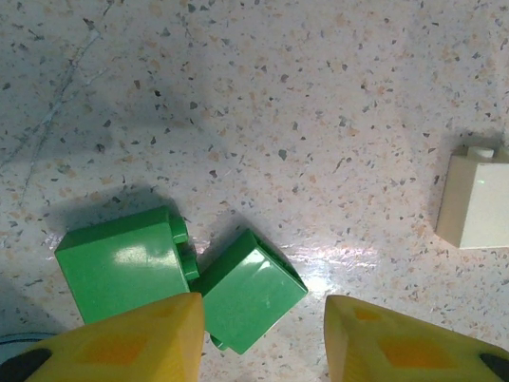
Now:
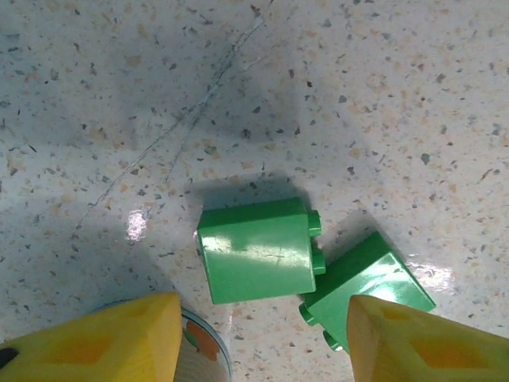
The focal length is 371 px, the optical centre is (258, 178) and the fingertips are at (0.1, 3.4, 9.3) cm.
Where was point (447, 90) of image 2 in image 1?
[292, 89]
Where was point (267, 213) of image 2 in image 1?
[129, 226]
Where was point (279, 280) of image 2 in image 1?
[151, 291]
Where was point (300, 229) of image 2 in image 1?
[164, 238]
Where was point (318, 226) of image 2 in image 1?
[184, 232]
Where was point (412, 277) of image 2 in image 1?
[284, 268]
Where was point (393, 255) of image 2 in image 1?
[261, 249]
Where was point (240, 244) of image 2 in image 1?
[105, 261]
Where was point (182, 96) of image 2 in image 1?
[23, 116]
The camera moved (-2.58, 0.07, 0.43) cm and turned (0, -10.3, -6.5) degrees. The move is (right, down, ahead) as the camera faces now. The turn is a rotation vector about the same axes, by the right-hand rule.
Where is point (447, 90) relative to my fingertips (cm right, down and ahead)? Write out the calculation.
In image 1: (292, 89)
Lens distortion: small
With the camera's turn undone = (292, 89) rotated by (0, 10.3, 6.5) degrees = (371, 94)
Shift in x = 371 - 447 = -76 px
Pixels from centre = 371 - 258 = 113 px
Depth = (focal length * move right - pixels from centre * move ahead) / shift = (371 * (-2.58) - 113 * 0.43) / (-76) = (-957.18 - 48.59) / (-76) = -1005.77 / (-76) = 13.2 cm
Right of the camera = (x - centre x) * depth / focal length = (447 - 258) * 13.2 / 371 = 6.7 cm
Down from the camera = (y - centre y) * depth / focal length = (90 - 178) * 13.2 / 371 = -3.1 cm
From the fingertips = (right, down, depth) - fingertips = (6.7, -3.1, 13.2) - (0.1, 3.4, 9.3) = (6.6, -6.5, 3.9) cm
Between the fingers? no
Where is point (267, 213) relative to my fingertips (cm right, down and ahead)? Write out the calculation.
In image 1: (129, 226)
Lens distortion: small
With the camera's turn undone = (129, 226) rotated by (0, 10.3, 6.5) degrees = (196, 213)
Shift in x = 196 - 267 = -71 px
Pixels from centre = 196 - 258 = -62 px
Depth = (focal length * move right - pixels from centre * move ahead) / shift = (371 * (-2.58) - (-62) * 0.43) / (-71) = (-957.18 - (-26.66)) / (-71) = -930.52 / (-71) = 13.1 cm
Right of the camera = (x - centre x) * depth / focal length = (267 - 258) * 13.1 / 371 = 0.3 cm
Down from the camera = (y - centre y) * depth / focal length = (213 - 178) * 13.1 / 371 = 1.2 cm
From the fingertips = (right, down, depth) - fingertips = (0.3, 1.2, 13.1) - (0.1, 3.4, 9.3) = (0.2, -2.2, 3.8) cm
Between the fingers? no
